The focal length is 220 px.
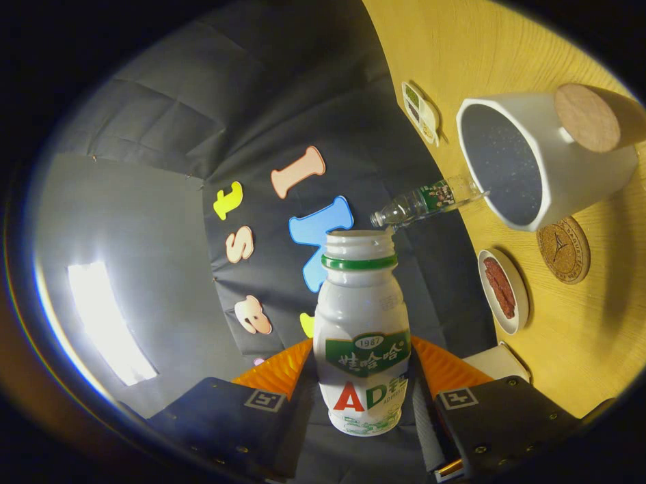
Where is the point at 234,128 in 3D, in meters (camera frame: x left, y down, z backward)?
(0.455, -0.610, -0.882)

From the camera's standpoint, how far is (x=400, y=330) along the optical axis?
96 mm

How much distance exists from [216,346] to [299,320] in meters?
0.76

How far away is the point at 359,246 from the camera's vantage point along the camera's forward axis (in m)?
0.10

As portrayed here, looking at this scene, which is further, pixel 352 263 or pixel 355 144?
pixel 355 144

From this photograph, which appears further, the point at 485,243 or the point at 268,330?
the point at 268,330

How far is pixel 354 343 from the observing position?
92 mm

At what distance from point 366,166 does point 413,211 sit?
0.45m

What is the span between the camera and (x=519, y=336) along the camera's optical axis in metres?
0.25

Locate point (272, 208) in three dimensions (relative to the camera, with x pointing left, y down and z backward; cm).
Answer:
(21.8, -16.1, -92.7)

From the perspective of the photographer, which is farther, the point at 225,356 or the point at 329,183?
the point at 225,356

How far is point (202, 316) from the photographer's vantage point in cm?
118.2

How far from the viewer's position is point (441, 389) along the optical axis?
0.205ft

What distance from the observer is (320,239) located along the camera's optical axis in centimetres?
81.3

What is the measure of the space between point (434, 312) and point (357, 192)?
528mm

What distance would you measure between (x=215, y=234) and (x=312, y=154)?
2.286 ft

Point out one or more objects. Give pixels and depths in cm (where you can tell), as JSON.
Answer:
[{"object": "round light wooden disc", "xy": [586, 117]}, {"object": "small white tray", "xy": [420, 111], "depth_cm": 38.0}, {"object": "green label band", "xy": [364, 340]}, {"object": "yellow wood-grain bench", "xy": [606, 323]}, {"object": "stamped emblem", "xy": [563, 249]}]

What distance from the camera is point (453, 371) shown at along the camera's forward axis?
74 millimetres
